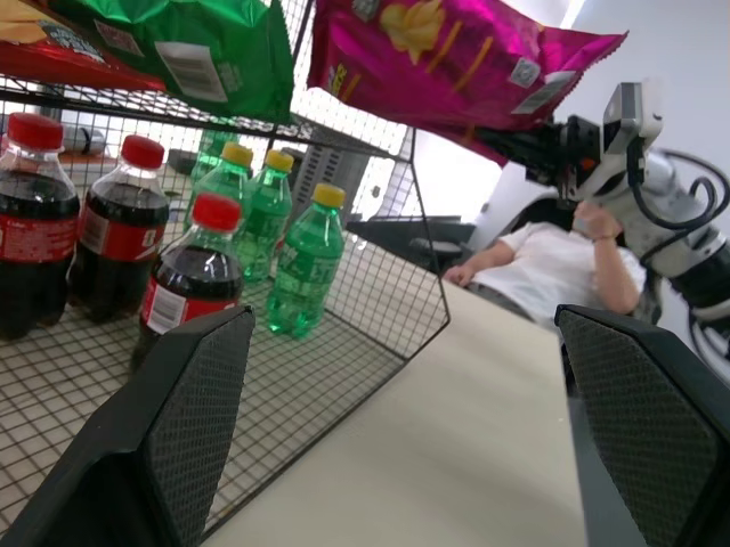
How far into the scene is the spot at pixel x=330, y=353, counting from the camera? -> approx. 47.0 cm
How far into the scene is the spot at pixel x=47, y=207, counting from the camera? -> approx. 29.0 cm
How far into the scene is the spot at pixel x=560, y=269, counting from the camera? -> approx. 135.3 cm
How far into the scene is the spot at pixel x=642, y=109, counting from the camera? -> approx. 32.3 cm
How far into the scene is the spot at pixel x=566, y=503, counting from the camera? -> approx. 39.3 cm
